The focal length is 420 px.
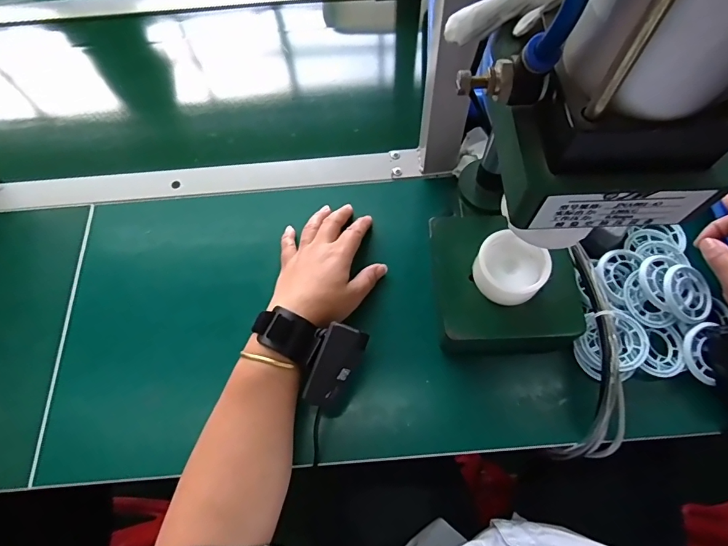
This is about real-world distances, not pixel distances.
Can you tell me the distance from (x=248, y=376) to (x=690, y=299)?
422mm

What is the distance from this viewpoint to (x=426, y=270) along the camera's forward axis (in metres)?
0.45

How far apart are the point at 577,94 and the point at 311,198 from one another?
1.125ft

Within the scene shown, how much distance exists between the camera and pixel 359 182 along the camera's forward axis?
1.617 ft

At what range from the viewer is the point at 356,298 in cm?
39.7

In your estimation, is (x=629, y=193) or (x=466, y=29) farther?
(x=466, y=29)

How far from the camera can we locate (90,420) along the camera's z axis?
1.324 ft

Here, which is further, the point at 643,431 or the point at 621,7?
the point at 643,431

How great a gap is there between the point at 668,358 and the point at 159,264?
525 mm

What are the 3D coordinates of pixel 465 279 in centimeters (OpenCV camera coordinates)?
(9.5, 0.6, 39.1)

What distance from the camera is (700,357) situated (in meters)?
0.39

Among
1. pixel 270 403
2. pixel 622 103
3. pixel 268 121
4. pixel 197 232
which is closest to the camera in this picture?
pixel 622 103

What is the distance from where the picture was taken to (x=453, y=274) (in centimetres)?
39.4

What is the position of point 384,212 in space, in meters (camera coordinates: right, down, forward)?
(0.024, -0.070, 0.482)

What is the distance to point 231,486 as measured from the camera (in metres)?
0.30

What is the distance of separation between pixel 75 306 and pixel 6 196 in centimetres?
19.1

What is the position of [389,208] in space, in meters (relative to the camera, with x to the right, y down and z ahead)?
(0.030, -0.074, 0.485)

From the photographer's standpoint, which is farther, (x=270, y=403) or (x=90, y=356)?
(x=90, y=356)

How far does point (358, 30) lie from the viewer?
2.490ft

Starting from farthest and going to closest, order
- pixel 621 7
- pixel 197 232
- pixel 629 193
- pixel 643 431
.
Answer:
pixel 197 232 → pixel 643 431 → pixel 629 193 → pixel 621 7

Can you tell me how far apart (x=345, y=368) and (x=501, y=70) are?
0.796ft

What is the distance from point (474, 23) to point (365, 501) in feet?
1.50

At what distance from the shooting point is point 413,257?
0.46 m
